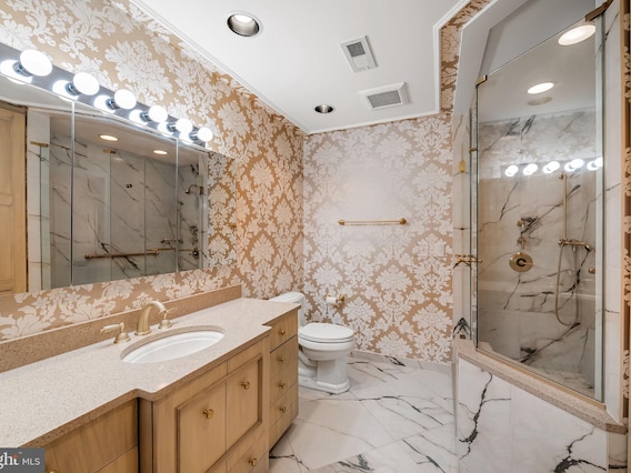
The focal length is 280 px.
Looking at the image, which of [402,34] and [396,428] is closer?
[402,34]

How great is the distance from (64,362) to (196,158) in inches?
48.7

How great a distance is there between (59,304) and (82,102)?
0.88 metres

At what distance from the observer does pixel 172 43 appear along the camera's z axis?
1.64m

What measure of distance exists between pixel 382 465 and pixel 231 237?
171 centimetres

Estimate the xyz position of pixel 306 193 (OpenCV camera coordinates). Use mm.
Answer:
(-99, -474, 3106)

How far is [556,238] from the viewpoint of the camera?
6.54ft

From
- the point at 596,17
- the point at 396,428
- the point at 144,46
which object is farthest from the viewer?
the point at 396,428

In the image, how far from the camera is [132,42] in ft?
4.78

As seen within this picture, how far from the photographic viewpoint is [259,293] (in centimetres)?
241

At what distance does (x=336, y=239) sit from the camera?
2963 mm

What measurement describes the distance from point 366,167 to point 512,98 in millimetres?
1285

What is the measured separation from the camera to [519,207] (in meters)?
2.11

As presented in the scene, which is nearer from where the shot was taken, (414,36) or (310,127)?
(414,36)

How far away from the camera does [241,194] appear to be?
7.26 ft

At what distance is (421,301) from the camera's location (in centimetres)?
262

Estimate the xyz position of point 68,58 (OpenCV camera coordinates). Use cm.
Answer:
(-105, -76, 123)

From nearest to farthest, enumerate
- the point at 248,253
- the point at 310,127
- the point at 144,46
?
the point at 144,46
the point at 248,253
the point at 310,127

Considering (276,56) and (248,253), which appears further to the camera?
(248,253)

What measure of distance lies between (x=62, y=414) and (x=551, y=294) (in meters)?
2.74

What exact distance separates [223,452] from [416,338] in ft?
6.55

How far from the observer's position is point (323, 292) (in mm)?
3006

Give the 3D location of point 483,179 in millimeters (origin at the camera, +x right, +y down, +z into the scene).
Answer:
(1294, -438, 2107)
